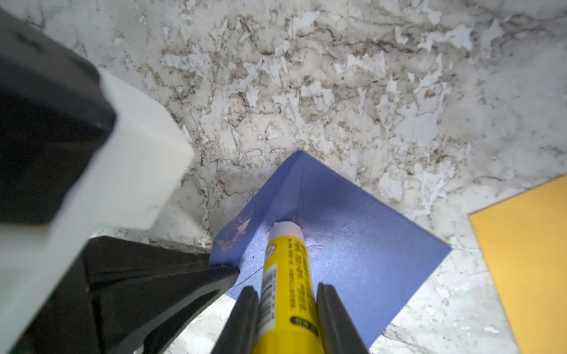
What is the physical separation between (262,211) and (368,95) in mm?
91

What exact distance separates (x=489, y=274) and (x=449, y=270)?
0.02 metres

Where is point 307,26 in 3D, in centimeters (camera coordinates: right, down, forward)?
(1.3, -7.9, 12.4)

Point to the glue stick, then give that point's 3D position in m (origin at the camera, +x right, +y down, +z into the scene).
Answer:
(286, 269), at (0.001, 0.033, 0.086)

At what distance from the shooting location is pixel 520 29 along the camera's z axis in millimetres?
114

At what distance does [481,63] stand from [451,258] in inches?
4.24

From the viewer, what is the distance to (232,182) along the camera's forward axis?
14.6cm

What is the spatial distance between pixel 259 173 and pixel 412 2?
121mm

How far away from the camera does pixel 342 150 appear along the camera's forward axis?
135mm

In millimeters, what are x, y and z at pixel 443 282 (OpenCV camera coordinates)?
(104, 64, 145)

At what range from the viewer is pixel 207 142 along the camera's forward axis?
5.60 inches

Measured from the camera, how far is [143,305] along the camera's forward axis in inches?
3.46

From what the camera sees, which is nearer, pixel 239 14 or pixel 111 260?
pixel 111 260

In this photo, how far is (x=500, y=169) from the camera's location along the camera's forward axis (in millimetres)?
128

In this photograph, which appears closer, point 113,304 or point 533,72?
point 113,304

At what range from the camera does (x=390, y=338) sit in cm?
15.7

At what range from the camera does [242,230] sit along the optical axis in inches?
5.64
